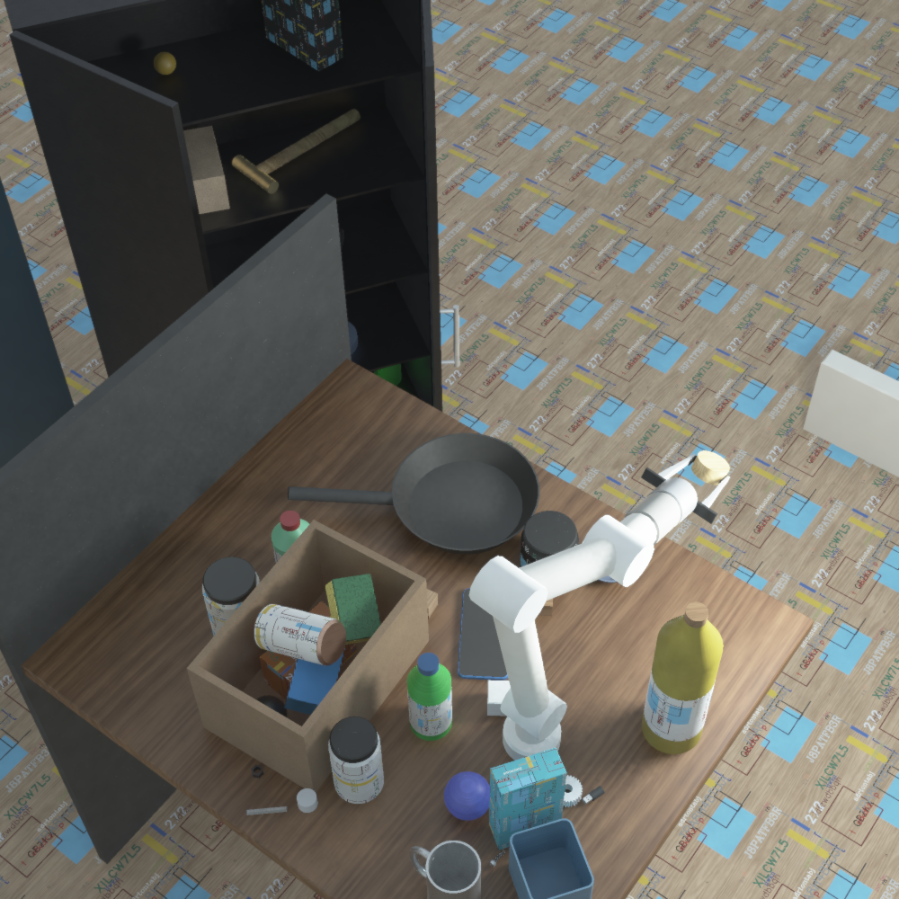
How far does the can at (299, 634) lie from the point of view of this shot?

The can at (299, 634) sits about 2.04 m away.

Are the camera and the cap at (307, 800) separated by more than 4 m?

no

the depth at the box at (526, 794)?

1.92 m from the camera.

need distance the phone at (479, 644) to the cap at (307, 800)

roughly 0.36 m

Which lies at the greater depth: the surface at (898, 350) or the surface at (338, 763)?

Probably the surface at (898, 350).

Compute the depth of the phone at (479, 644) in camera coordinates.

I'd estimate 2.23 m.

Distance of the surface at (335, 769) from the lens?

2.02 m from the camera.

